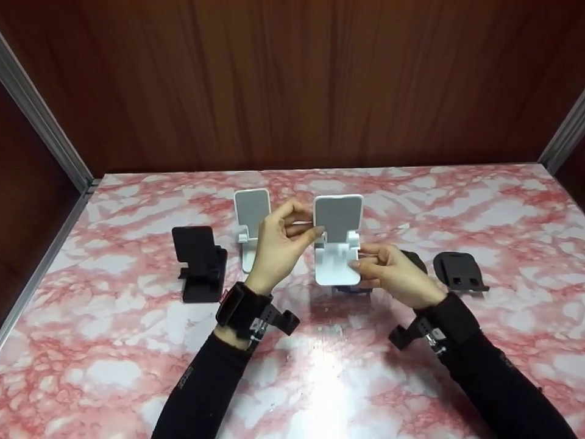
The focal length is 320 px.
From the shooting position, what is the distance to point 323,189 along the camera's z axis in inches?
30.07

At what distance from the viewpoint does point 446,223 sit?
2.234 ft

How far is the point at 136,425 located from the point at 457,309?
46.7 centimetres

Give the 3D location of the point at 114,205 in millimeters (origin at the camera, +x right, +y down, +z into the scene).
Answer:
(-417, -33, 744)

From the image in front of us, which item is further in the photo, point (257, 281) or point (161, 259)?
point (161, 259)

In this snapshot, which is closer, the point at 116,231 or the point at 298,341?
the point at 298,341

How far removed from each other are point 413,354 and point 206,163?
634 mm

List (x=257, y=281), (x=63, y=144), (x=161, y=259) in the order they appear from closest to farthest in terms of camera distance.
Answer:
(x=257, y=281) < (x=161, y=259) < (x=63, y=144)

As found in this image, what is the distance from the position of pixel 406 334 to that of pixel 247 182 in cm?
49.9

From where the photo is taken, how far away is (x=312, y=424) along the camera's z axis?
0.442m

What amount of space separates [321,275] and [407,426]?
0.760ft

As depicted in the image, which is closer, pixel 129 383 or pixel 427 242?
pixel 129 383

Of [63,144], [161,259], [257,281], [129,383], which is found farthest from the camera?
[63,144]

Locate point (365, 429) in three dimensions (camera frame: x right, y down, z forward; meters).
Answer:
(0.099, 0.286, 0.438)

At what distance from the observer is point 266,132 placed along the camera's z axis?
763 mm

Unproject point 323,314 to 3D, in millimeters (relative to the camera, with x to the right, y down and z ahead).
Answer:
(54, 162, 551)

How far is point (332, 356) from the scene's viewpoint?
1.648 feet

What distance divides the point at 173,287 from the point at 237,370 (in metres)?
0.248

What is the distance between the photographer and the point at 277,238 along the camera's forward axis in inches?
16.58

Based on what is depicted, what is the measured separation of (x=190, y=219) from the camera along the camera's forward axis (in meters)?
0.708

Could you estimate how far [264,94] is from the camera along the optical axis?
69.6cm

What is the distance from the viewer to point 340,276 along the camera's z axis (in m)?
0.476

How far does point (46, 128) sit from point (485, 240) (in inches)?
37.76
